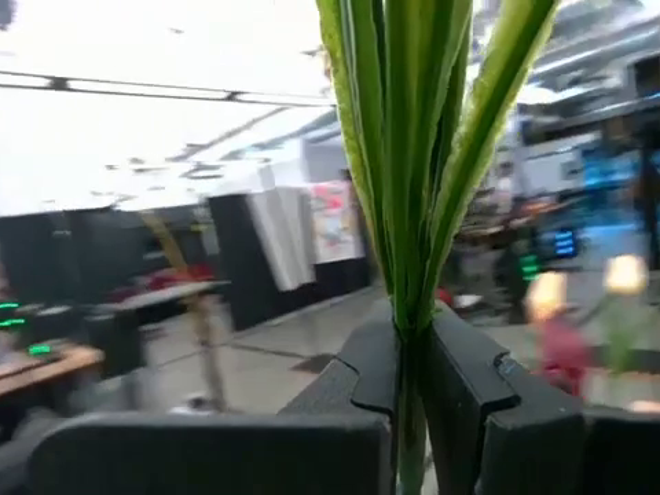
Prompt: distance from the spot at 629,261 to the spot at 464,407?
(A) 1.09 meters (B) 0.53 meters
Response: B

Prompt: Answer this for the image: the spot at 629,261 closer to the camera than the spot at 464,407?
(A) Yes (B) No
Response: B

Prompt: Report the depth value at the spot at 66,388.
(A) 1.13 meters (B) 2.19 meters (C) 4.25 meters
Response: B

Prompt: Find the real distance, not the image one, between the spot at 83,356 and the spot at 66,388.
(A) 0.20 meters (B) 0.11 meters
Response: A

Prompt: Report the point-to-point distance between the spot at 249,316 and the spot at 48,387.
(A) 4.24 meters (B) 2.97 meters
Response: B

Prompt: Does the spot at 644,385 sit beyond the 2 meters mark from the camera?
(A) No (B) Yes
Response: B

